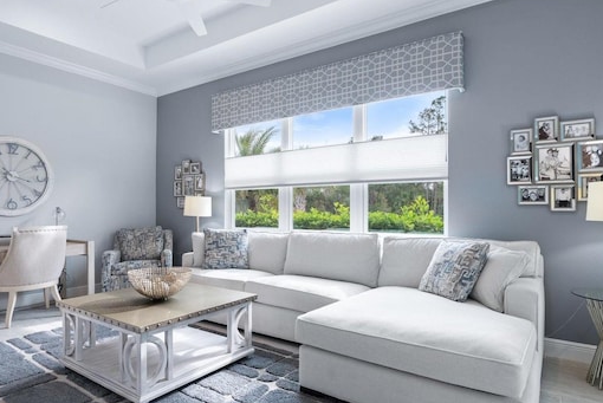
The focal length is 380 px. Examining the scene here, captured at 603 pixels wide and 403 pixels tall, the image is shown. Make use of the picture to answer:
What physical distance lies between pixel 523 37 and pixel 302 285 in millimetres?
2561

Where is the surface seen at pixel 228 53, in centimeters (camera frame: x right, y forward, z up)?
(-83, 420, 167)

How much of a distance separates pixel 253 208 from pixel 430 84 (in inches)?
93.7

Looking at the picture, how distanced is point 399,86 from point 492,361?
8.14 feet

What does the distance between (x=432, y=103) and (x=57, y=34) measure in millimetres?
3747

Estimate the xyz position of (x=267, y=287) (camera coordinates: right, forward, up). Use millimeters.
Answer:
(-282, 3065, -708)

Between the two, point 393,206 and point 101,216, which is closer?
point 393,206

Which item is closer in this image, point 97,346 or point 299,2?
point 97,346

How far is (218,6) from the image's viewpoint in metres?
3.68

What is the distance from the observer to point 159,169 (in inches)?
212

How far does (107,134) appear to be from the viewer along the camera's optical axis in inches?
188

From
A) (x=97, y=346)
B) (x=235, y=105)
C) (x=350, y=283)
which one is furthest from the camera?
(x=235, y=105)

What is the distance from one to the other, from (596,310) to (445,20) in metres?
2.45

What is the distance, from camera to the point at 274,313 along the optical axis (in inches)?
119

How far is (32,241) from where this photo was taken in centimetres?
322

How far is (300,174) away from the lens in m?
4.15

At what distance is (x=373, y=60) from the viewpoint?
3.59 metres

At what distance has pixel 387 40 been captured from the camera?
11.7ft

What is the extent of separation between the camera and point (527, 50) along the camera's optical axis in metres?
3.00

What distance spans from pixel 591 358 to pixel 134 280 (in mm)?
3173

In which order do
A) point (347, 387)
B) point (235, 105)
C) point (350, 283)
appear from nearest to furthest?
point (347, 387) < point (350, 283) < point (235, 105)

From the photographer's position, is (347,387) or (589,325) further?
(589,325)

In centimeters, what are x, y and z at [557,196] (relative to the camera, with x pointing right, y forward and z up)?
(185, 287, 3)
